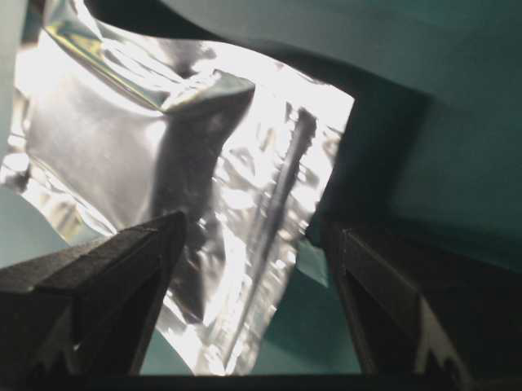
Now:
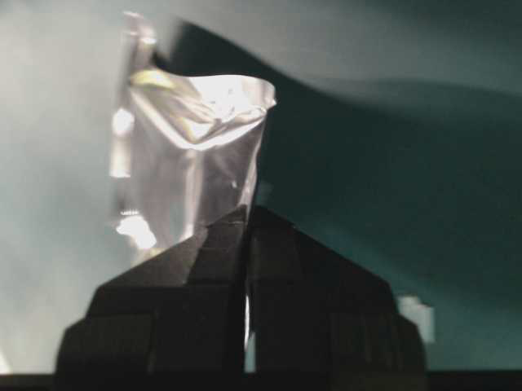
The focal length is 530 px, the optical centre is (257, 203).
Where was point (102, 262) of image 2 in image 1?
[13, 238]
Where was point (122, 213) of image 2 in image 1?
[24, 184]
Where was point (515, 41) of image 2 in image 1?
out of view
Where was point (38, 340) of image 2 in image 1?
out of view
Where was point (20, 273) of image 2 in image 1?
out of view
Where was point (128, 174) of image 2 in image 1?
[25, 141]
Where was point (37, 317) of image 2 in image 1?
out of view
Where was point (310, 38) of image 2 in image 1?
out of view
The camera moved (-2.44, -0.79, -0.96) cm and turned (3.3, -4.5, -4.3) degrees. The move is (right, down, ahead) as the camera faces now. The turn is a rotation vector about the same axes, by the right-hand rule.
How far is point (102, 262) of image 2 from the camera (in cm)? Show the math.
In image 1: (13, 238)
Lens distortion: small
Without the rotation = (13, 238) rotated by (-3.3, 4.5, 4.3) degrees = (58, 251)
Disparity in x = 58 - 102 = -44 px
Pixels from centre = 58 - 257 = -199 px
Depth = (focal length * move right - pixels from centre * move ahead) / disparity = (530 * (-2.44) - (-199) * (-0.96)) / (-44) = (-1293.2 - 191.04) / (-44) = -1484.24 / (-44) = 33.7 cm
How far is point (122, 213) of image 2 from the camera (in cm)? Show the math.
In image 1: (24, 184)
Lens distortion: small
Without the rotation = (24, 184) rotated by (-3.3, 4.5, 4.3) degrees = (73, 199)
Disparity in x = 73 - 122 = -49 px
Pixels from centre = 73 - 257 = -184 px
Depth = (focal length * move right - pixels from centre * move ahead) / disparity = (530 * (-2.44) - (-184) * (-0.96)) / (-49) = (-1293.2 - 176.64) / (-49) = -1469.84 / (-49) = 30.0 cm
